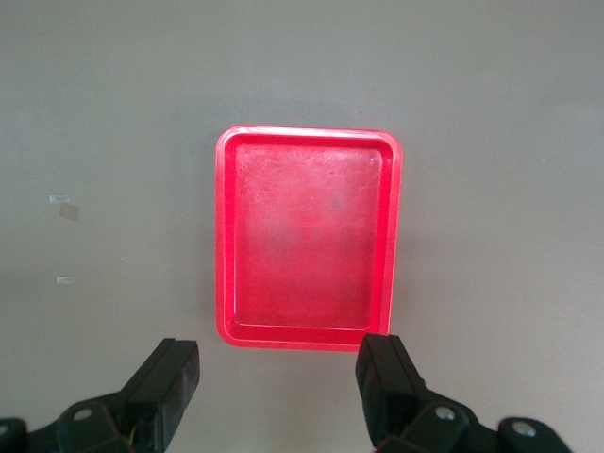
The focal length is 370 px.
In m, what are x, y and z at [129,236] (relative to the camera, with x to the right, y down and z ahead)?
(-0.275, 0.013, 0.573)

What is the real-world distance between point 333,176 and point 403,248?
0.15 metres

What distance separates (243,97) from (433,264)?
385 millimetres

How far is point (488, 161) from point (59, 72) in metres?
0.65

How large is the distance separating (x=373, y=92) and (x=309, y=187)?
166mm

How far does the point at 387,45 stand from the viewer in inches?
20.52

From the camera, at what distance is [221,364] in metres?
0.60

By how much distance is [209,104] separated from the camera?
0.54 meters

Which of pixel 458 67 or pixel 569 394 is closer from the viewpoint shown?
pixel 458 67

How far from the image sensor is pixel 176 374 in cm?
16.4

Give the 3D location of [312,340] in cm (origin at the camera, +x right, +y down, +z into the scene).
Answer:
(1.3, 17.5, 56.8)

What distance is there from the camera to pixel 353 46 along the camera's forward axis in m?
0.52

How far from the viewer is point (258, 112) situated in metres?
0.54

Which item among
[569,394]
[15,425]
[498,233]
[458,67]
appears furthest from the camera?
[569,394]

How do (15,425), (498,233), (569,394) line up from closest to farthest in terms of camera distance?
(15,425) → (498,233) → (569,394)

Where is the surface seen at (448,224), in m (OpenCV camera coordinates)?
(0.221, -0.006, 0.557)

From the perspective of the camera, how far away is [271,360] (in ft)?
1.96

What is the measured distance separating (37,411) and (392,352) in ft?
2.34

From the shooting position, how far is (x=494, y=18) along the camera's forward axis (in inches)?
20.15

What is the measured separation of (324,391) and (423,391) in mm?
493

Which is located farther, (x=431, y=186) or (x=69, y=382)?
(x=69, y=382)

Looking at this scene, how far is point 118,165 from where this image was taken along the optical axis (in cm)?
55.7

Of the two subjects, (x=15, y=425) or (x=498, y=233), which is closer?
(x=15, y=425)
